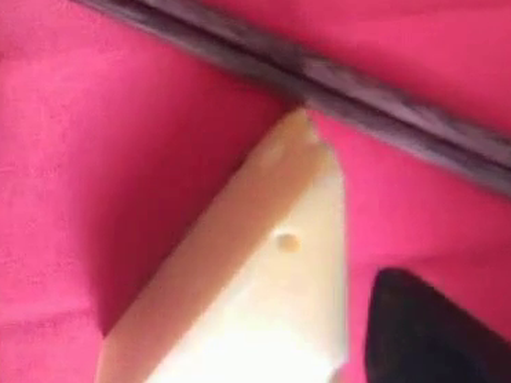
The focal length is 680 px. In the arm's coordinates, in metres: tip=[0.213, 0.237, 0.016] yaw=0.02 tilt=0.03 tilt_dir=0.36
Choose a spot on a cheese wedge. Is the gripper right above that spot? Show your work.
Cheese wedge: pixel (249, 335)
Where the gripper would land: (186, 317)
Offset right in the image ≈ 0.011 m
Offset up in the image ≈ -0.001 m
Image right, in the arm's axes = (cos(yaw), sin(yaw)) = (cos(0.02), sin(0.02)) = (1.000, 0.020)
Image up, in the arm's axes = (-sin(yaw), cos(yaw)) = (-0.020, 1.000)
Move = offset right * image right + offset up * image up = 0.011 * (1.000, 0.020) + (-0.001) * (-0.020, 1.000) = (0.011, -0.001) m
Goal = tip + move = (0.213, 0.237) + (0.011, -0.001) = (0.224, 0.236) m
Distance to move = sqrt(0.011^2 + (-0.001)^2) = 0.011 m
Lined up (within 0.02 m)? 0.011 < 0.02, so yes
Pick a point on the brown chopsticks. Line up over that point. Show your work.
Brown chopsticks: pixel (291, 70)
Where the gripper would land: (186, 317)
Offset right in the image ≈ 0.022 m
Offset up in the image ≈ 0.037 m
Image right, in the arm's axes = (cos(yaw), sin(yaw)) = (cos(0.02), sin(0.02)) = (1.000, 0.020)
Image up, in the arm's axes = (-sin(yaw), cos(yaw)) = (-0.020, 1.000)
Move = offset right * image right + offset up * image up = 0.022 * (1.000, 0.020) + 0.037 * (-0.020, 1.000) = (0.021, 0.037) m
Goal = tip + move = (0.213, 0.237) + (0.021, 0.037) = (0.234, 0.274) m
Distance to move = sqrt(0.021^2 + 0.037^2) = 0.043 m
Lined up before the move (within 0.02 m)? 0.043 >= 0.02, so no
